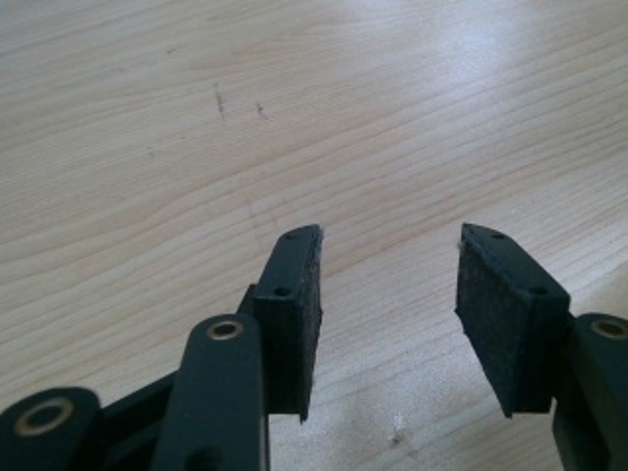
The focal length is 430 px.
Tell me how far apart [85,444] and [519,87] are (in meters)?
0.235

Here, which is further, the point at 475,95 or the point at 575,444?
the point at 475,95

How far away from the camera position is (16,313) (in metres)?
0.195

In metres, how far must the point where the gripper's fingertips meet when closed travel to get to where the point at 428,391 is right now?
0.058

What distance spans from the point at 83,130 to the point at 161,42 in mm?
90

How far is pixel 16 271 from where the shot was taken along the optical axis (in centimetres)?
20.9

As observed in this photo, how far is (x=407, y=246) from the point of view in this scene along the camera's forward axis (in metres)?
0.175

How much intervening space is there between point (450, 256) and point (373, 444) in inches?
3.02

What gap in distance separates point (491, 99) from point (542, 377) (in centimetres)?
17.8

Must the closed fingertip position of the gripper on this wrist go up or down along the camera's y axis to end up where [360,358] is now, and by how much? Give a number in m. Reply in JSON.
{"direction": "down", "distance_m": 0.037}

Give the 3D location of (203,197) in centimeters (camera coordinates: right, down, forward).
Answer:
(-5.4, -1.9, 21.3)

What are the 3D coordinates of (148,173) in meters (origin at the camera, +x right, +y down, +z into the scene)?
(-0.086, -0.032, 0.230)

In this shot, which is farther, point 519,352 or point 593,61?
point 593,61

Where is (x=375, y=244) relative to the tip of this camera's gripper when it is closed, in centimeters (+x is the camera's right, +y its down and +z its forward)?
(0.8, -0.4, 6.6)

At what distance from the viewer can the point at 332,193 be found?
0.199 metres

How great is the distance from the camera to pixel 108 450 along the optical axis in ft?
0.207

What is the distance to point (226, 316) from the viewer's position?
0.076m

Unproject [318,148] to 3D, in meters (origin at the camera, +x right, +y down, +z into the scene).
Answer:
(0.003, -0.044, 0.217)

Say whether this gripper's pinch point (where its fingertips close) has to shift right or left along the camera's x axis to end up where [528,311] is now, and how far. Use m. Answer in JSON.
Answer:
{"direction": "right", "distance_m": 0.019}

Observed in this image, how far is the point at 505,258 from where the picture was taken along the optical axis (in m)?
0.084

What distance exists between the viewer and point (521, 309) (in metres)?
0.072

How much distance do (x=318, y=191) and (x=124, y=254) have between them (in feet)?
0.308

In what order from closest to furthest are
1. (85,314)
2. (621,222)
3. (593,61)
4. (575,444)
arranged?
(575,444)
(621,222)
(85,314)
(593,61)

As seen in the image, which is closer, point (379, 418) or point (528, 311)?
point (528, 311)

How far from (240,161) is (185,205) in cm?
3.5

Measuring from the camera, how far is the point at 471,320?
0.339 ft

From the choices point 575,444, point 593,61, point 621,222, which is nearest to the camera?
point 575,444
